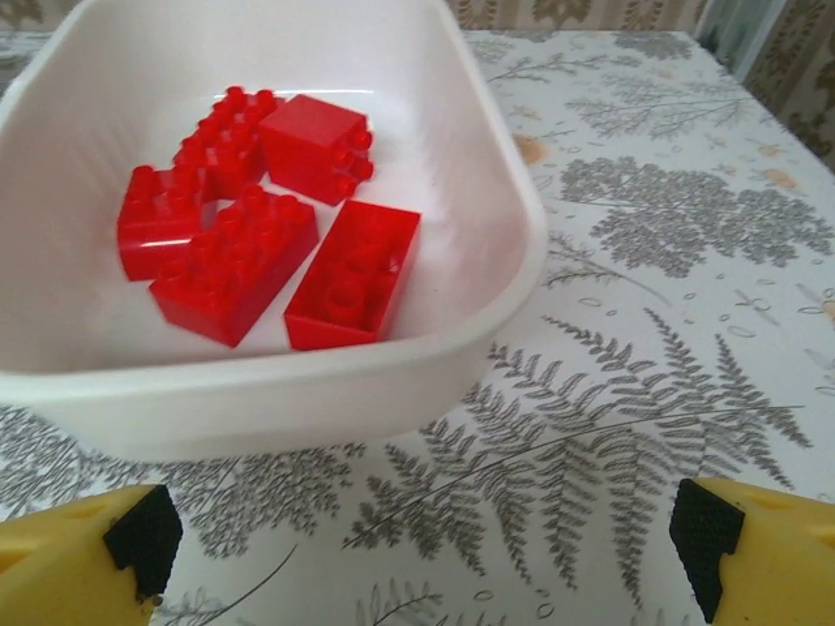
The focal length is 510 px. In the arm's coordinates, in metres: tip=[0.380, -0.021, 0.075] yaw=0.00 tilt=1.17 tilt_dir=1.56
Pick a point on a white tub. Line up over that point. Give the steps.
White tub: pixel (132, 71)
Spot straight below the gripper: (419, 590)
Error right in the picture ≈ -0.135 m
Error up in the picture ≈ 0.210 m
Picture right, in the arm's axes = (cos(yaw), sin(yaw)) = (cos(0.00), sin(0.00)) = (1.000, 0.000)
Picture up, in the arm's axes = (-sin(yaw), cos(yaw)) = (0.000, 1.000)
Move = error right × picture right + error up × picture up = -0.135 × (1.000, 0.000) + 0.210 × (0.000, 1.000) = (-0.135, 0.210) m
Target = tip + move = (0.380, -0.021) + (-0.135, 0.210) = (0.245, 0.189) m
Distance to move = √((-0.135)² + 0.210²) = 0.250 m
Lined up before moving (within 0.02 m)? 0.250 ≥ 0.02, so no
